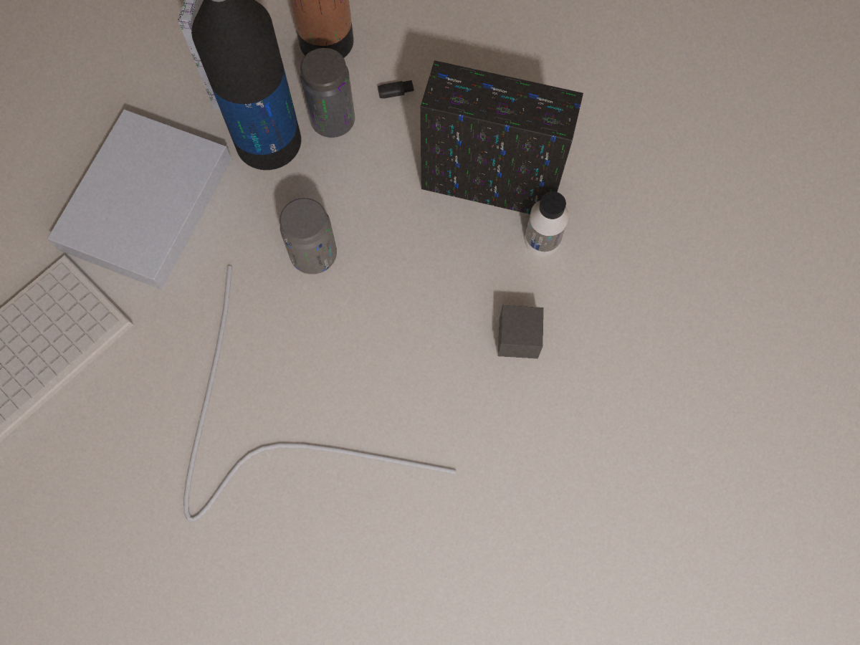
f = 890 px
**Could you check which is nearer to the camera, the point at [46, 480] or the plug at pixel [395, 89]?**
point at [46, 480]

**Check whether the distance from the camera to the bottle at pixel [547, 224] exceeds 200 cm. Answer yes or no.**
No

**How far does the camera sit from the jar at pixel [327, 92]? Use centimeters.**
108.6

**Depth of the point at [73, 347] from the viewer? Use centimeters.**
106.9

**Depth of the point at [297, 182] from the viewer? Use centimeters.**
116.2

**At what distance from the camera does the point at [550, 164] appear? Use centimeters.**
102.0

